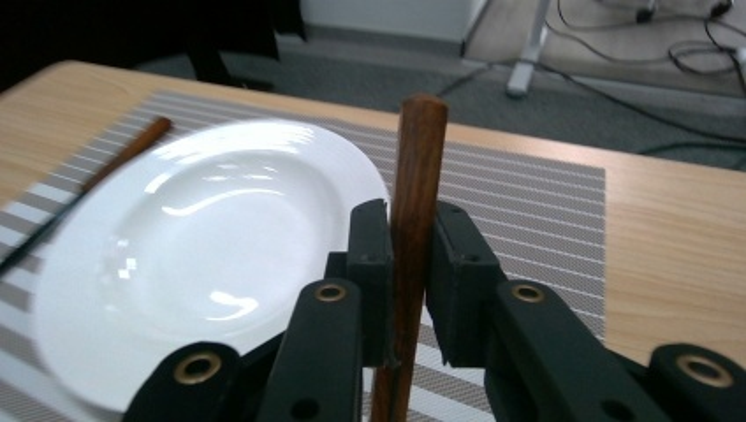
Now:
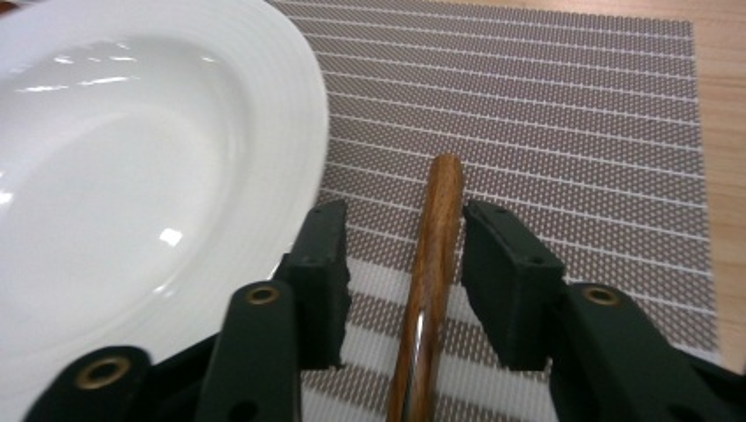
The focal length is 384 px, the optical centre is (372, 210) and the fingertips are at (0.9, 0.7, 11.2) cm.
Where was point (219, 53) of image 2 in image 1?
[321, 170]
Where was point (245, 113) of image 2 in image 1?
[338, 208]
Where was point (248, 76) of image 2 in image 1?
[341, 186]
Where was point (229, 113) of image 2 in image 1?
[326, 207]
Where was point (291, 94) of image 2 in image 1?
[367, 197]
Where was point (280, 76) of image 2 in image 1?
[360, 186]
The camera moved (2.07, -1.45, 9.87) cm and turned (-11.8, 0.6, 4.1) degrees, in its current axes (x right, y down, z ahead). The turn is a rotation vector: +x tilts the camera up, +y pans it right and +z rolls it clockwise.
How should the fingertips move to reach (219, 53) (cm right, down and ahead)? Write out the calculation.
Same point in image 1: (321, 170)
Lens distortion: small
With the camera's turn undone = (321, 170) rotated by (11.8, -0.6, -4.1) degrees = (309, 91)
Shift in x = 309 - 219 = 90 px
Pixels from centre = 309 - 372 = -63 px
Depth = (focal length × move right - pixels from centre × move ahead) / shift = (384 × 2.07 - (-63) × 9.87) / 90 = (794.88 - (-621.81)) / 90 = 1416.69 / 90 = 15.7 cm
Right of the camera = (x - centre x) × depth / focal length = (219 - 372) × 15.7 / 384 = -6.3 cm
Down from the camera = (y - centre y) × depth / focal length = (53 - 210) × 15.7 / 384 = -6.4 cm
From the fingertips = (right, down, depth) - fingertips = (-6.3, -6.4, 15.7) - (0.9, 0.7, 11.2) = (-7.2, -7.1, 4.5) cm
Would closing now pinch that exact spot? no
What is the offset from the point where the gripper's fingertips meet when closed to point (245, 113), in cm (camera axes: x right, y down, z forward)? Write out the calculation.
Same point in image 1: (338, 208)
Lens distortion: small
With the camera's turn undone = (338, 208) rotated by (11.8, -0.6, -4.1) degrees = (330, 130)
Shift in x = 330 - 245 = 85 px
Pixels from centre = 330 - 372 = -42 px
Depth = (focal length × move right - pixels from centre × move ahead) / shift = (384 × 2.07 - (-42) × 9.87) / 85 = (794.88 - (-414.54)) / 85 = 1209.42 / 85 = 14.2 cm
Right of the camera = (x - centre x) × depth / focal length = (245 - 372) × 14.2 / 384 = -4.7 cm
Down from the camera = (y - centre y) × depth / focal length = (113 - 210) × 14.2 / 384 = -3.6 cm
From the fingertips = (right, down, depth) - fingertips = (-4.7, -3.6, 14.2) - (0.9, 0.7, 11.2) = (-5.6, -4.3, 3.0) cm
Would closing now pinch that exact spot? no
